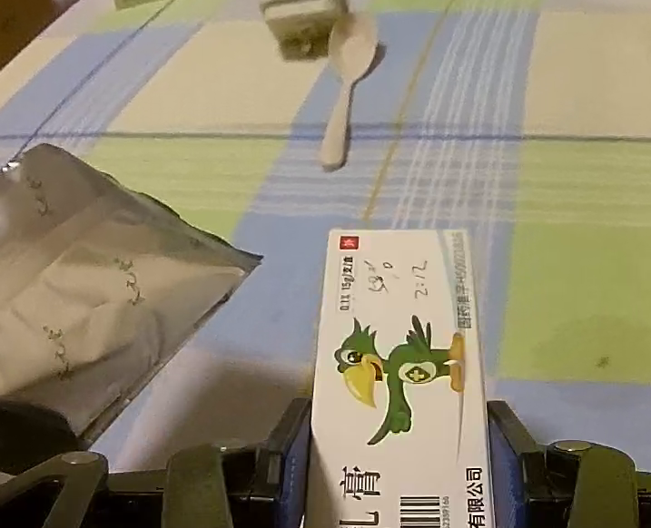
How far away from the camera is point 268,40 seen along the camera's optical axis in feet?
1.697

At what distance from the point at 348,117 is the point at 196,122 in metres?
0.105

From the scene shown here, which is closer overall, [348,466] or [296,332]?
[348,466]

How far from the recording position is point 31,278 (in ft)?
0.605

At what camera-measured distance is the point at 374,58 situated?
46.3cm

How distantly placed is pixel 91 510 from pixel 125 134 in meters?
0.406

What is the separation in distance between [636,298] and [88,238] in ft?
0.715

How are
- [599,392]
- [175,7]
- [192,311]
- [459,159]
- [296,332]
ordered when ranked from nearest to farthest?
[192,311] < [599,392] < [296,332] < [459,159] < [175,7]

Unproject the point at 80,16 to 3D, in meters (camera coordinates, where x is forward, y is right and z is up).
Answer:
(0.644, -0.260, 0.254)

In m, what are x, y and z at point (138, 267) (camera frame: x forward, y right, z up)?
(0.199, -0.056, -0.001)

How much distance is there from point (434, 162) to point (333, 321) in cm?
24.2

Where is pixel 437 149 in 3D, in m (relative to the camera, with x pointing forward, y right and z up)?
(0.374, 0.062, 0.064)

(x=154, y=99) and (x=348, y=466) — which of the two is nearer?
(x=348, y=466)

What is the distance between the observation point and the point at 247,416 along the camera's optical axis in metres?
0.265

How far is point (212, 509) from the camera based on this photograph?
0.079 m

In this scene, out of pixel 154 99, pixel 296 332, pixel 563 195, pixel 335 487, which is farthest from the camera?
pixel 154 99

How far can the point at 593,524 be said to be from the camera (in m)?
0.069

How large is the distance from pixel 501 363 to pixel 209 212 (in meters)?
0.186

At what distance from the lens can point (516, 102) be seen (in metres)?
0.394

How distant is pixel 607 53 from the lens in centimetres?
41.8

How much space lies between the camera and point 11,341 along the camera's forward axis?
6.91 inches

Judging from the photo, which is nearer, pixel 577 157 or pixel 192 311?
pixel 192 311

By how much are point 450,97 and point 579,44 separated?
0.370 feet
